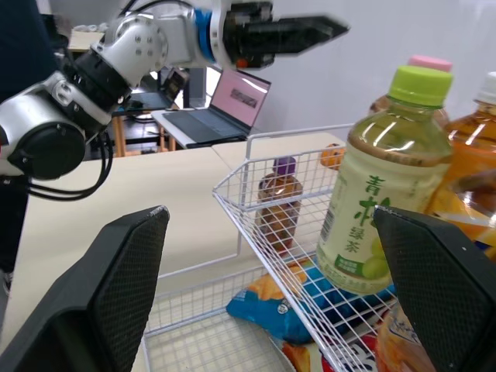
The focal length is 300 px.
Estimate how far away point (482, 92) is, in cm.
18.1
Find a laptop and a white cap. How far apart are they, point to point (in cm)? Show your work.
Laptop: at (229, 116), depth ≈ 124.4 cm
White cap: at (483, 97), depth ≈ 18.1 cm
Gap across the image ≈ 32.3 cm
Depth gap = 124.4 − 18.1 = 106.3 cm
Distance = √(gap across the image² + depth gap²) = √(32.3² + 106.3²) = 111.1 cm
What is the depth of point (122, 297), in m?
0.067
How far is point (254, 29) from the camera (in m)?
0.284
